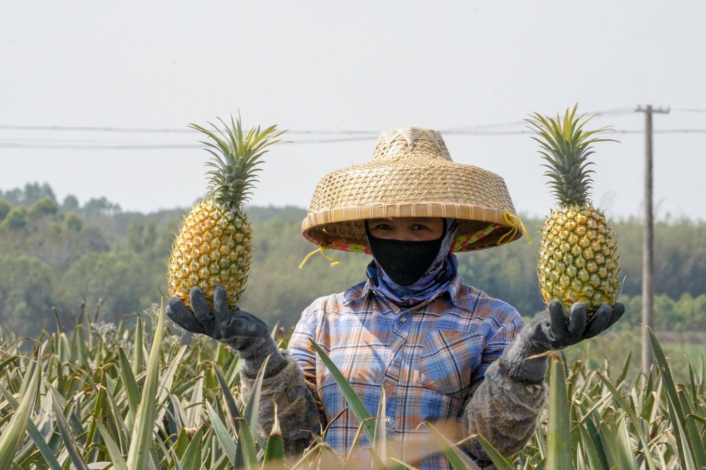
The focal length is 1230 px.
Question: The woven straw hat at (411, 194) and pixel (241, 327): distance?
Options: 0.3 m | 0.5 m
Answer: 0.5 m

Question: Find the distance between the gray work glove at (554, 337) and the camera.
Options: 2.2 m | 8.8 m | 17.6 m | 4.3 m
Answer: 2.2 m

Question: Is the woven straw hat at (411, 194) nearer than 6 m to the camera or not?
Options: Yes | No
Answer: Yes

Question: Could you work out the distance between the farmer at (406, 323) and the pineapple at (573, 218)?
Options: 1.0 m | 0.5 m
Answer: 0.5 m

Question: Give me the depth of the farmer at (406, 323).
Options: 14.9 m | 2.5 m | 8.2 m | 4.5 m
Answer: 2.5 m

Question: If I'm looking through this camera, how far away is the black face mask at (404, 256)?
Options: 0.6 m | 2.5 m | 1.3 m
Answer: 2.5 m

